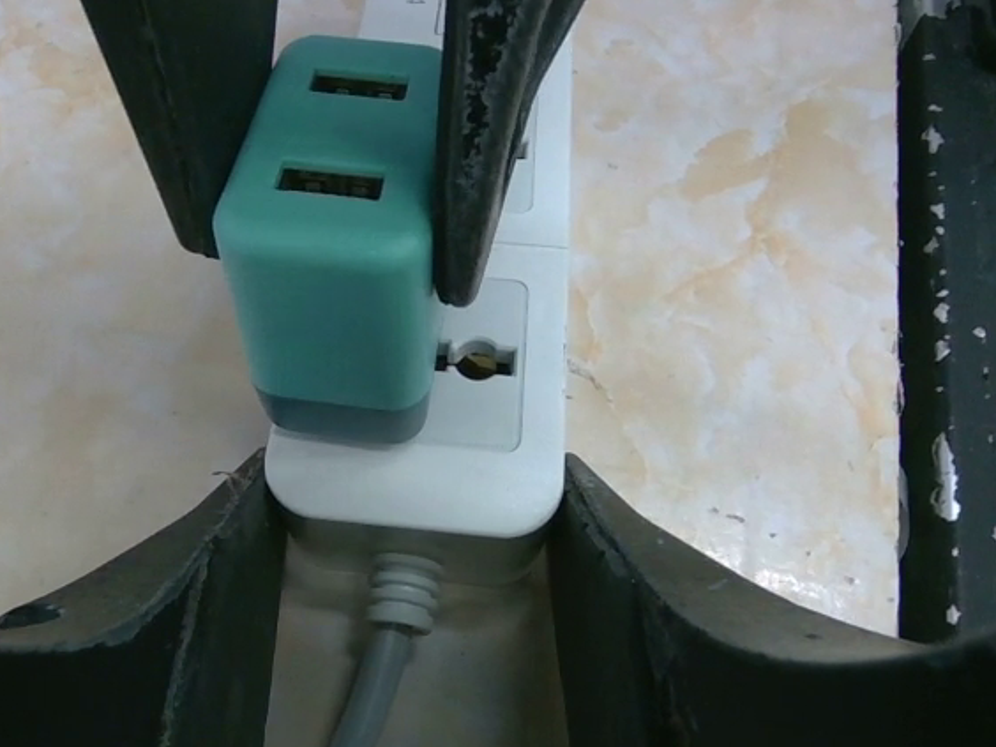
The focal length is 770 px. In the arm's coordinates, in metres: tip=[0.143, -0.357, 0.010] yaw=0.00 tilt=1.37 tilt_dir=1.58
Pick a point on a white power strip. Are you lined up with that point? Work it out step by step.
White power strip: pixel (488, 460)
Spot straight below the gripper: (417, 469)
Offset right in the image ≈ 0.012 m
Offset up in the image ≈ -0.009 m
Image right, in the arm's axes = (cos(yaw), sin(yaw)) = (cos(0.00), sin(0.00)) = (1.000, 0.000)
Image up, in the arm's axes = (-sin(yaw), cos(yaw)) = (0.000, 1.000)
Move = offset right × image right + offset up × image up = 0.012 × (1.000, 0.000) + (-0.009) × (0.000, 1.000) = (0.012, -0.009) m
Target = tip + move = (0.143, -0.357) + (0.012, -0.009) = (0.155, -0.366) m
Distance to move = √(0.012² + (-0.009)²) = 0.015 m
Lined up (within 0.02 m)? 0.015 < 0.02, so yes
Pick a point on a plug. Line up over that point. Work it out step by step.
Plug: pixel (334, 285)
Spot straight below the gripper: (417, 469)
Offset right in the image ≈ -0.006 m
Offset up in the image ≈ -0.005 m, after correcting for the viewing angle (in raw pixels, the point is above the landing spot)
Image right, in the arm's axes = (cos(yaw), sin(yaw)) = (cos(0.00), sin(0.00)) = (1.000, 0.000)
Image up, in the arm's axes = (-sin(yaw), cos(yaw)) = (0.000, 1.000)
Move = offset right × image right + offset up × image up = -0.006 × (1.000, 0.000) + (-0.005) × (0.000, 1.000) = (-0.006, -0.005) m
Target = tip + move = (0.143, -0.357) + (-0.006, -0.005) = (0.137, -0.362) m
Distance to move = √((-0.006)² + (-0.005)²) = 0.008 m
Lined up before the move (within 0.02 m)? 0.008 < 0.02, so yes
